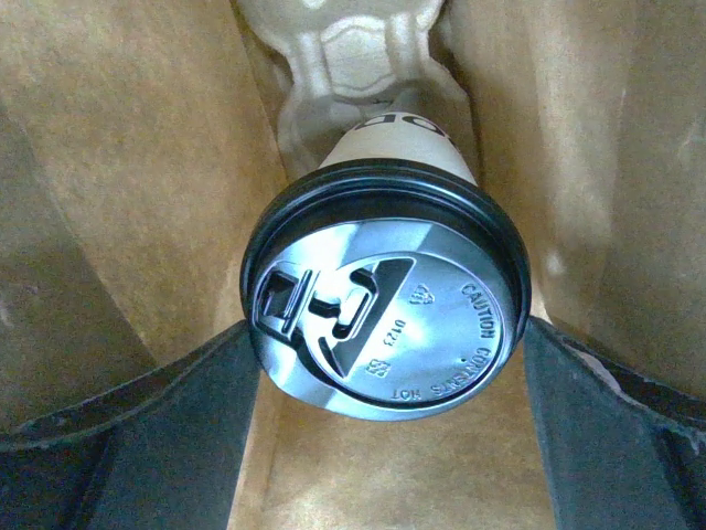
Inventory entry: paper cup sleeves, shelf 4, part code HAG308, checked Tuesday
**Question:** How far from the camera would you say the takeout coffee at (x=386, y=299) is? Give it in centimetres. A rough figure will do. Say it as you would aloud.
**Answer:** thirteen centimetres

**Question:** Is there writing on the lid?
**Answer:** Yes, there is raised writing on the lid.

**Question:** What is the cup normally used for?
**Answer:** Holding hot drinks

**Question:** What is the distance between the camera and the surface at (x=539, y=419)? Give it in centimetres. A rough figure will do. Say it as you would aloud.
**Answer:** twelve centimetres

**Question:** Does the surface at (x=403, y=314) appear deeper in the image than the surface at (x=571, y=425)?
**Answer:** yes

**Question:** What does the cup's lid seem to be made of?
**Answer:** The lid seems to be made of plastic.

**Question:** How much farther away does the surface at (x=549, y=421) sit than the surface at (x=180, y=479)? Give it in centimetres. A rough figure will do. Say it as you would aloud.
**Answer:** two centimetres

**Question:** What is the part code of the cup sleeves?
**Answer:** HAG308

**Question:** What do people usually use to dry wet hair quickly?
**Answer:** A hair dryer

